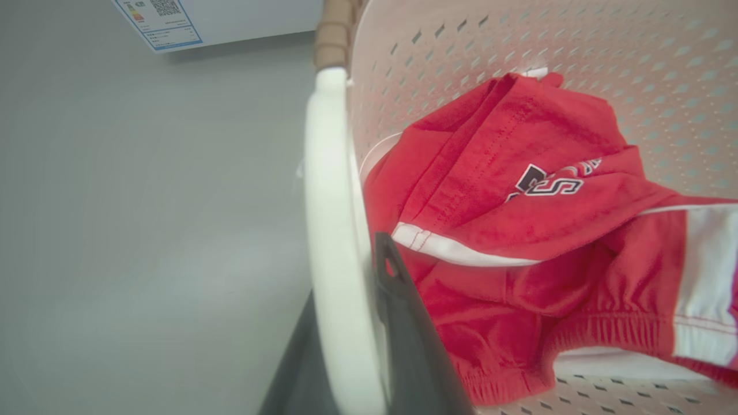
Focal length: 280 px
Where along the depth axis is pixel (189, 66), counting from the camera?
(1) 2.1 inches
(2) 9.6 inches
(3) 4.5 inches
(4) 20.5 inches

2

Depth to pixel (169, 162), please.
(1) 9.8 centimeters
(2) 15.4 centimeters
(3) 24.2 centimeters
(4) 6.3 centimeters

3

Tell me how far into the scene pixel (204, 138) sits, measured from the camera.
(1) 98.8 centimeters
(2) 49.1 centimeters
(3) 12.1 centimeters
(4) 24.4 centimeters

4

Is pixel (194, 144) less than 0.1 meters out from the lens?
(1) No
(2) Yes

1

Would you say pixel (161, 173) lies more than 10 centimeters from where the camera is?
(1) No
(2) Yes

2

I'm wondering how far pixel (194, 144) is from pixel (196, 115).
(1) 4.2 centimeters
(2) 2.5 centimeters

2

